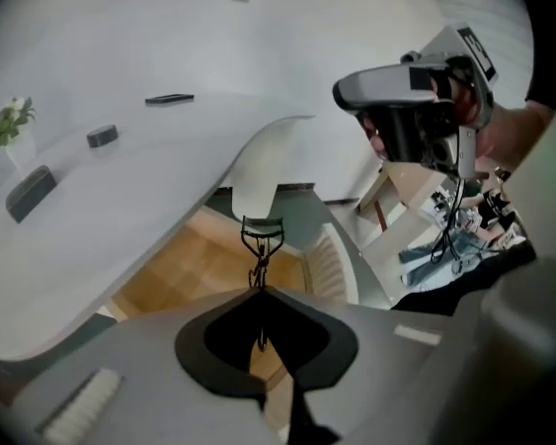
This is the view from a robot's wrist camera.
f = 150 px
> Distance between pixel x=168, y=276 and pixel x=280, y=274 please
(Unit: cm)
25
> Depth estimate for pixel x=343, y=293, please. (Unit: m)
0.16
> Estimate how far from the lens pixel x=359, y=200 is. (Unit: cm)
206
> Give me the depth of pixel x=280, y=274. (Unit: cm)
32
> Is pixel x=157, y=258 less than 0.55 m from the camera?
Yep
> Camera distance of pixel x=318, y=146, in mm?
1163
